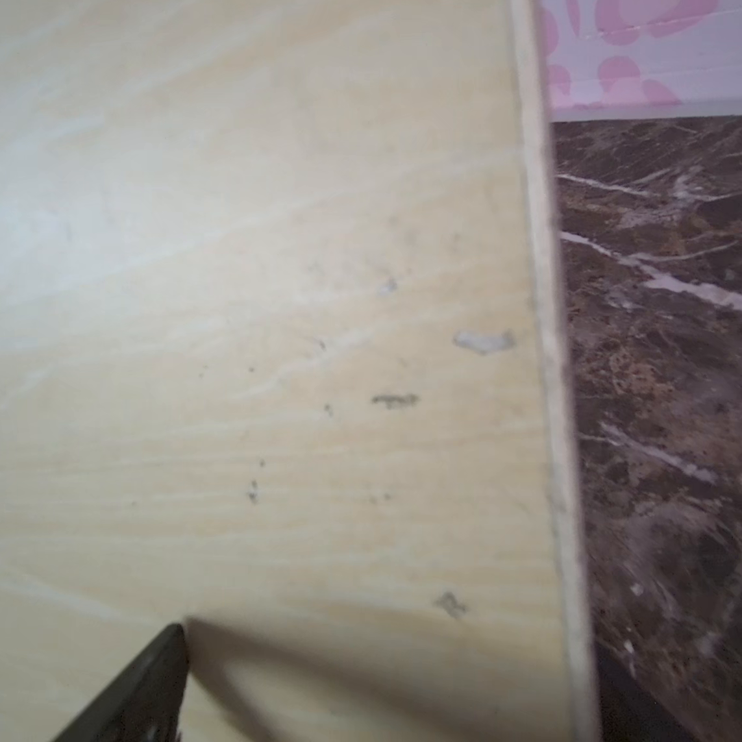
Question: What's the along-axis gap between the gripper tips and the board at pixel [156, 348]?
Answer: 0.012 meters

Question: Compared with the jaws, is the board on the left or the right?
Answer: left

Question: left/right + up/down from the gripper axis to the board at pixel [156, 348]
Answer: 0.044 meters to the left, then 0.052 meters up

